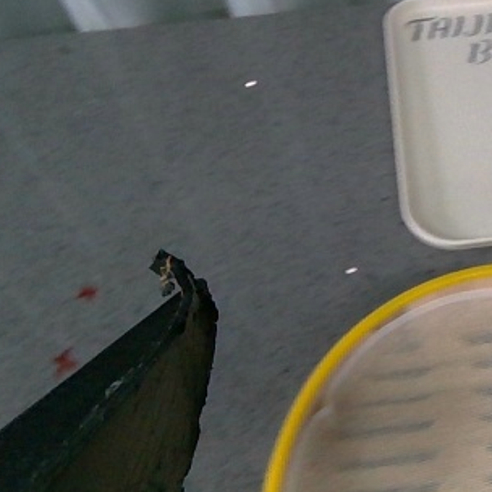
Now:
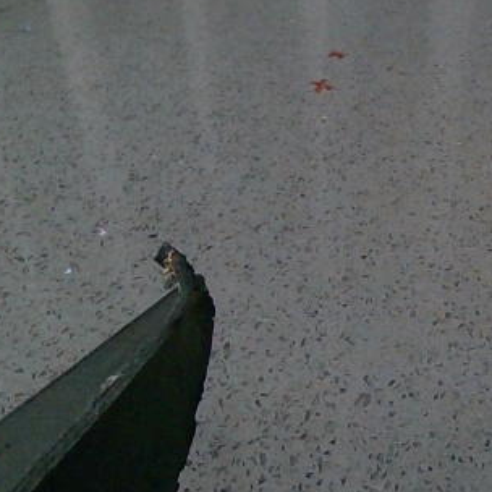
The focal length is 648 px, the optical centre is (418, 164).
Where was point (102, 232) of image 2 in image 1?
out of view
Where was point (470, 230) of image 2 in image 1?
out of view
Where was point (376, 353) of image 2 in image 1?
out of view
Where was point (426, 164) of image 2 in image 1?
out of view
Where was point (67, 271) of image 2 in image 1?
out of view
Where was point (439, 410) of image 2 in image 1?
out of view
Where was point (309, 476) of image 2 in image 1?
out of view
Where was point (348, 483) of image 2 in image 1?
out of view
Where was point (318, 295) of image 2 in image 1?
out of view
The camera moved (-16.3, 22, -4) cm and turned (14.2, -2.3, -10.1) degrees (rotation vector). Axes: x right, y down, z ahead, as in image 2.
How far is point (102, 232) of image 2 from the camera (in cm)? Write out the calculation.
Match in image 1: out of view, so can't triangulate
Depth ≈ 26.9 cm
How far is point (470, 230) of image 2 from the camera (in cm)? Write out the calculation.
Match in image 1: out of view, so can't triangulate
Depth ≈ 28.1 cm
